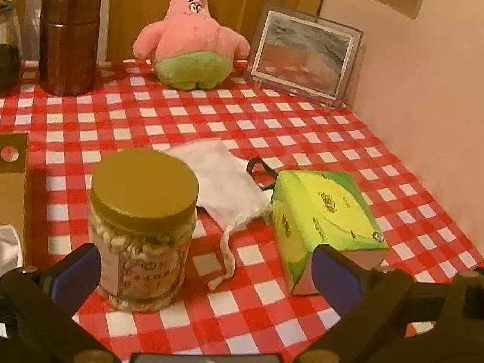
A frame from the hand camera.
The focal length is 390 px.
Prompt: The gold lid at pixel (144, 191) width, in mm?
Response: 88

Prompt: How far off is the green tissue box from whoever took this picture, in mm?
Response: 395

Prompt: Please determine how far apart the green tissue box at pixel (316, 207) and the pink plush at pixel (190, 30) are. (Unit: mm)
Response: 425

